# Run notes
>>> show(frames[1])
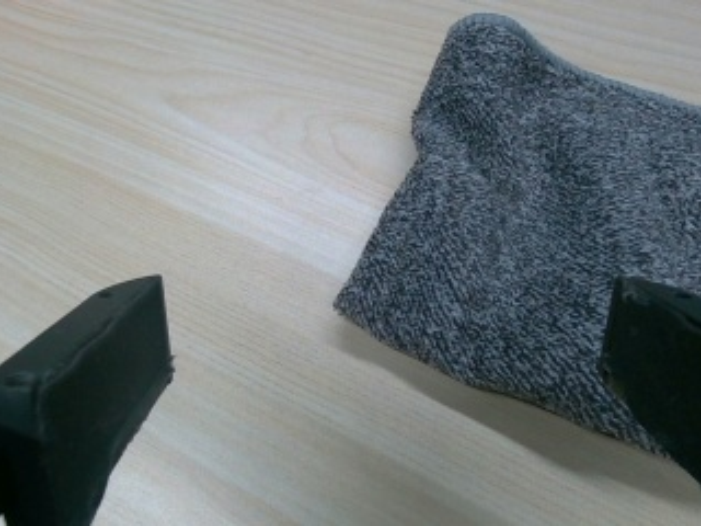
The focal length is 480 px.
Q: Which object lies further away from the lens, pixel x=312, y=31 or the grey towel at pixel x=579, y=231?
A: Pixel x=312, y=31.
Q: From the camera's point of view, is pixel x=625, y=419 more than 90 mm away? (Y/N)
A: Y.
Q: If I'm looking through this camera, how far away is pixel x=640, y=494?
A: 147 mm.
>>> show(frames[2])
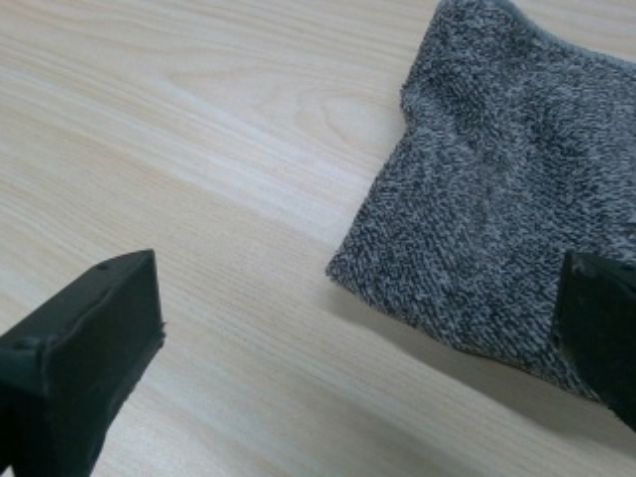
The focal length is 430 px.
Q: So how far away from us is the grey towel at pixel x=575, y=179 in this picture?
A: 148 mm.
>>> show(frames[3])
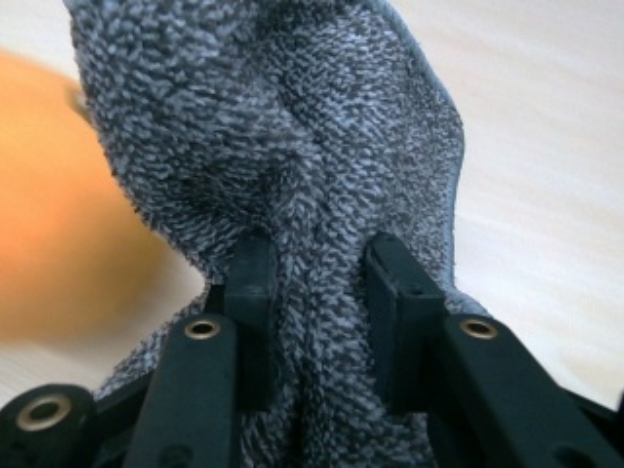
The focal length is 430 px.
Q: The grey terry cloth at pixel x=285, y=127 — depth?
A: 85 mm.
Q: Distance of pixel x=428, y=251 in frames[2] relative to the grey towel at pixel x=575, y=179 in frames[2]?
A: 57 mm.
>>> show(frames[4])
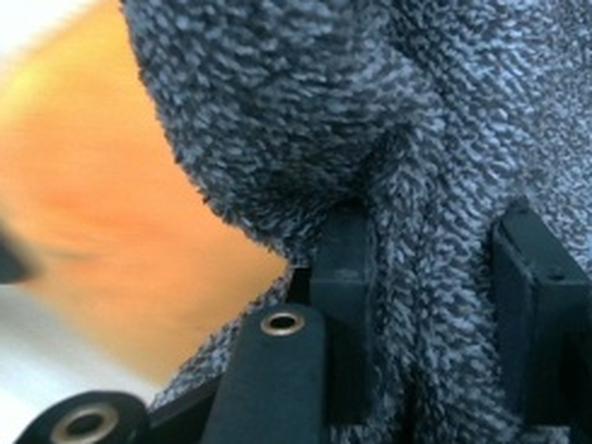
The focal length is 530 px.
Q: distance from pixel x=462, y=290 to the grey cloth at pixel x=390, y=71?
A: 36 mm.
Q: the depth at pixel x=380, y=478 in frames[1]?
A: 153 mm.
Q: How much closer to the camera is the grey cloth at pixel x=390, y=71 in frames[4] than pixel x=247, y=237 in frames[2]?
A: 109 mm.
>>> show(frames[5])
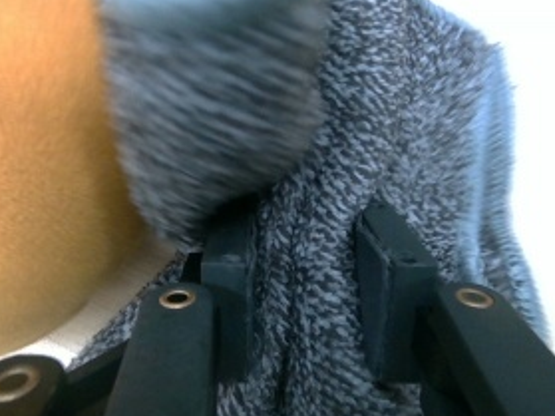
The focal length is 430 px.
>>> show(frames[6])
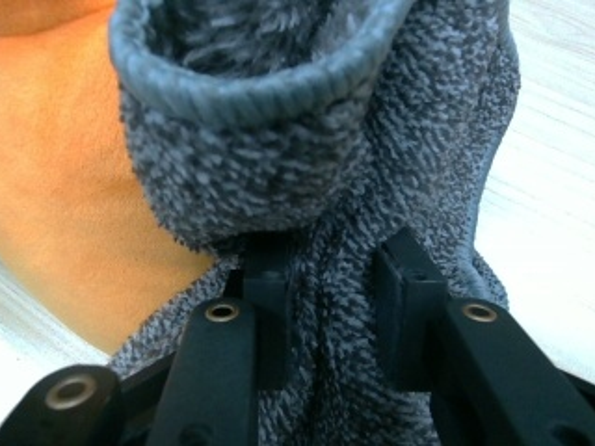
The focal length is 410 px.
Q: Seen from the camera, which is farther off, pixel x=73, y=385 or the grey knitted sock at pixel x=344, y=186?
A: The grey knitted sock at pixel x=344, y=186.
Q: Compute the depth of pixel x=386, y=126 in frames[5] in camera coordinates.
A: 91 mm.
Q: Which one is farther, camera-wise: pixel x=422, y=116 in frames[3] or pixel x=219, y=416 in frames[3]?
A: Pixel x=422, y=116 in frames[3].
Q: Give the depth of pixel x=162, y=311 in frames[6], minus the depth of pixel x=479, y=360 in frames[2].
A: -66 mm.
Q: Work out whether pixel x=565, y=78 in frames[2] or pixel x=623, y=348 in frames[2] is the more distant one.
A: Pixel x=565, y=78 in frames[2].
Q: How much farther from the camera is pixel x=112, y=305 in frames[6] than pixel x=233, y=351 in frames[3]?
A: 43 mm.
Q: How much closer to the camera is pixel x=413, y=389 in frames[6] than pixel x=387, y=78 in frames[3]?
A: 25 mm.
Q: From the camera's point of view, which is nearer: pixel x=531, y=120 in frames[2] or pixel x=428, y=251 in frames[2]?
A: Pixel x=428, y=251 in frames[2].
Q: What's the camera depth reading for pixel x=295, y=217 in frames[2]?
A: 187 mm.
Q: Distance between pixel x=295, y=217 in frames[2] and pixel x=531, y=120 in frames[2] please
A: 103 mm.
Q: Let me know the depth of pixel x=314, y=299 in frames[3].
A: 87 mm.
